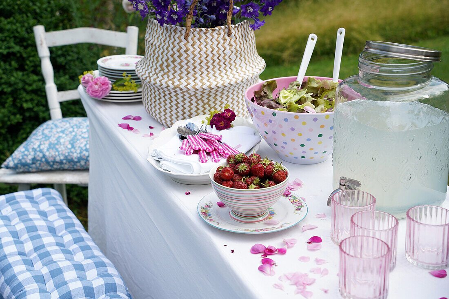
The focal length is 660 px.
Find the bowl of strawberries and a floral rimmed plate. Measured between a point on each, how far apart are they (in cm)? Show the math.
Bowl of strawberries: at (249, 186), depth ≈ 122.3 cm
Floral rimmed plate: at (276, 212), depth ≈ 130.3 cm
Gap across the image ≈ 8.0 cm
Depth gap = 130.3 − 122.3 = 8.0 cm
Total distance = √(gap across the image² + depth gap²) = √(8.0² + 8.0²) = 11.3 cm
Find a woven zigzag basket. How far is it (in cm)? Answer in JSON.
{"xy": [196, 70], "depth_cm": 162.0}
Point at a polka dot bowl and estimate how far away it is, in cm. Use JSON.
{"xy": [293, 128], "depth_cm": 142.3}
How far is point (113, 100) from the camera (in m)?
1.938
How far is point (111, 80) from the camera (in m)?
1.991
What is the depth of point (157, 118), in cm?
174.0
